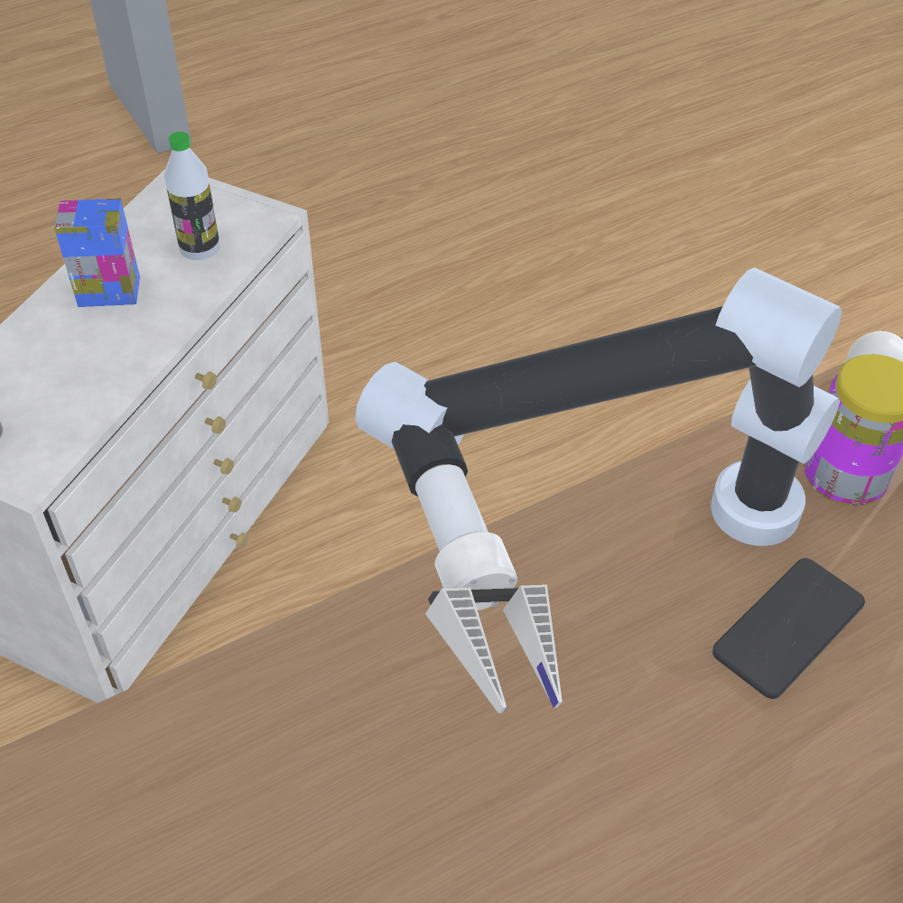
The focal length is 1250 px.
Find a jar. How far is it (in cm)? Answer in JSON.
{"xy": [861, 432], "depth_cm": 116.9}
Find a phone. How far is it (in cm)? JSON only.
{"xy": [788, 628], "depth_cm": 115.0}
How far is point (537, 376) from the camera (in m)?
0.997
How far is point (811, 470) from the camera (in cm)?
125.5
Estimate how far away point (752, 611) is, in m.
1.161
